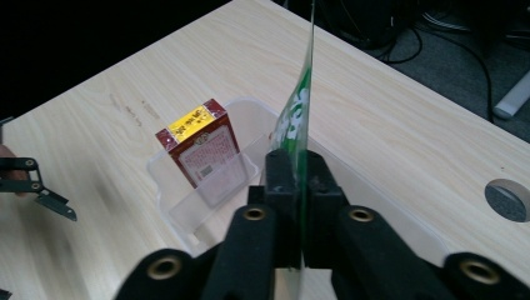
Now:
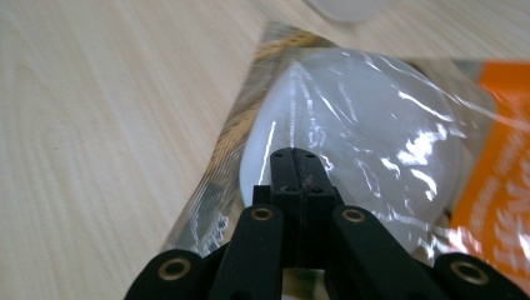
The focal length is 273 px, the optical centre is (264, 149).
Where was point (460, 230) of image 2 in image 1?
out of view
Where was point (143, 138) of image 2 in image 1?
out of view
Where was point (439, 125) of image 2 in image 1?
out of view
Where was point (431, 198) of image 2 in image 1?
out of view
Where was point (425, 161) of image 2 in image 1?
out of view
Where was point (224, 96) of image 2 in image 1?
out of view
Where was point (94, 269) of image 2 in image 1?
out of view
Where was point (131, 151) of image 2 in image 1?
out of view
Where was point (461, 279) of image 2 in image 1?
on the gripper
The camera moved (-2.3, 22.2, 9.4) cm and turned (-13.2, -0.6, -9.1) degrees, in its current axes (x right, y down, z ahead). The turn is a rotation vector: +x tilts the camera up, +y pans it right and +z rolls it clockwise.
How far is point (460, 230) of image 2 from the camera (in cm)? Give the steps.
Same point in image 1: out of view, so can't triangulate
Depth ≈ 10.6 cm
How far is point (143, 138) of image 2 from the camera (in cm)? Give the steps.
Same point in image 1: out of view, so can't triangulate
Depth ≈ 15.0 cm
